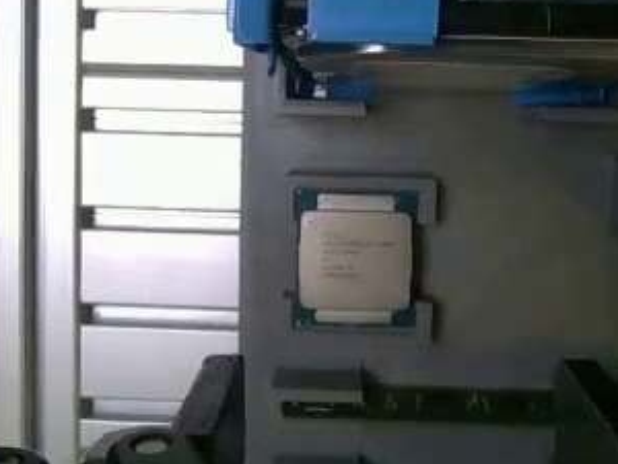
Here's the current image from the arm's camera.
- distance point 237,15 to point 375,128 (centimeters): 16.3
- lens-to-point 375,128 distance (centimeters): 31.1
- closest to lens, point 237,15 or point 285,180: point 237,15
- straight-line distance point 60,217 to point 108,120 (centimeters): 4.4
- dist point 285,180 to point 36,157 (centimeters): 10.6
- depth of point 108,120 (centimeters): 32.7
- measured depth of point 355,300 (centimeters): 30.8
